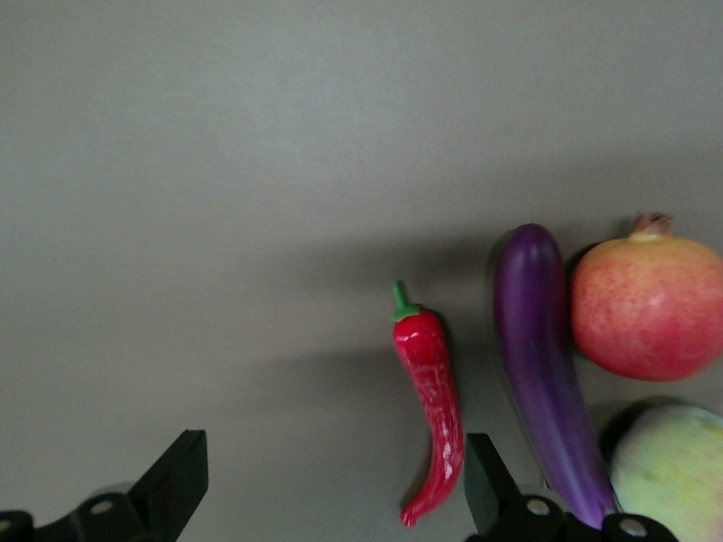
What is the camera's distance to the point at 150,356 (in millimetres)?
288

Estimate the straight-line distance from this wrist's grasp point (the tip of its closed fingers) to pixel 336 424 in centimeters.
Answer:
13.6

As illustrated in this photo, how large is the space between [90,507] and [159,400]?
0.21 metres

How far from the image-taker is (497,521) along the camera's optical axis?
10.3 centimetres

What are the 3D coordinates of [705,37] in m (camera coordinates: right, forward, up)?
(0.183, 0.235, 0.128)

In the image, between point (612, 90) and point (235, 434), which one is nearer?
point (612, 90)

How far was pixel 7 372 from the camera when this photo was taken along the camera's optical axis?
29.5cm

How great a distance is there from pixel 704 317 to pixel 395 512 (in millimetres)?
228

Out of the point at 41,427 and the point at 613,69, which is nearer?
the point at 613,69

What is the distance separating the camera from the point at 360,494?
1.006 feet

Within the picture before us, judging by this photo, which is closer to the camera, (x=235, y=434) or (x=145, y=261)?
(x=145, y=261)

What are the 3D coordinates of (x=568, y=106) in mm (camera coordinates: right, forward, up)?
(115, 245, 96)

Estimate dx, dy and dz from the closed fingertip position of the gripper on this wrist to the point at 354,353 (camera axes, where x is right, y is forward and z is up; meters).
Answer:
(0.003, 0.119, 0.012)

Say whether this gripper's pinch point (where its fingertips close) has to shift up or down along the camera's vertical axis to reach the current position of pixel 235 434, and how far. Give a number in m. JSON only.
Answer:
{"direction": "down", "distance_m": 0.046}

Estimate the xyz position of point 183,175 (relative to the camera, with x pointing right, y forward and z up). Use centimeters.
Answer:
(-10.9, 26.2, 6.0)

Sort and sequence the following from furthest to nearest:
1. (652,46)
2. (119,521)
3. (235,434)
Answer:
1. (235,434)
2. (652,46)
3. (119,521)

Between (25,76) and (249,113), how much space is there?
0.13 meters

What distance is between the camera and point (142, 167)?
0.857 ft

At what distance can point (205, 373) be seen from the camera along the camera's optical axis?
290mm

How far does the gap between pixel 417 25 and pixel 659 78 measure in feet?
0.45

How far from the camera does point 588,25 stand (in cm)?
23.6

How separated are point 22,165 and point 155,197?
0.08 m

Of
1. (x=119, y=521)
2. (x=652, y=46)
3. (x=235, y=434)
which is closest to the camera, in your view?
(x=119, y=521)

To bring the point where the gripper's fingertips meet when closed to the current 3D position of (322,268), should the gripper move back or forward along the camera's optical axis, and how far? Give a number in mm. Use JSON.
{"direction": "forward", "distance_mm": 107}

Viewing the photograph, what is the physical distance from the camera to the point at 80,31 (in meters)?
0.25

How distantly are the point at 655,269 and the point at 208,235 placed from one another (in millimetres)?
245

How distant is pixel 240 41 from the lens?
24.4cm
